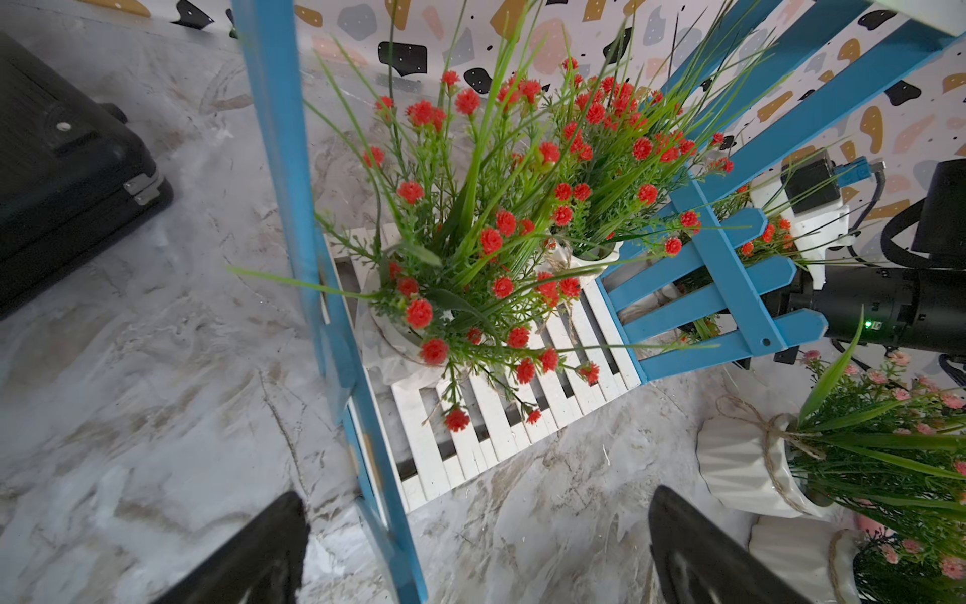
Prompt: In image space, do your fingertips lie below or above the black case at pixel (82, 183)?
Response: In the picture, the fingertips are below the black case at pixel (82, 183).

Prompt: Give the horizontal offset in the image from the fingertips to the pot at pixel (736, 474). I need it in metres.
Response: Best guess: 0.251m right.

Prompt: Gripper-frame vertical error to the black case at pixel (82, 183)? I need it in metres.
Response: It's 0.063m up in the gripper's frame.

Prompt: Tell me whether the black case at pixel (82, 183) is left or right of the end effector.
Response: The black case at pixel (82, 183)? left.

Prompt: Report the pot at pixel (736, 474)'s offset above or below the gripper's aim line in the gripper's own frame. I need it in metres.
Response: Move 0.191m down.

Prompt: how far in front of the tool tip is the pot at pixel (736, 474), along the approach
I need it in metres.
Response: Estimated 0.163m.

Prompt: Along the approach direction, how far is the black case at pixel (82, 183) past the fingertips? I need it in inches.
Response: It's 5.6in.

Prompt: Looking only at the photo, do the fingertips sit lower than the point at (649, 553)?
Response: No.

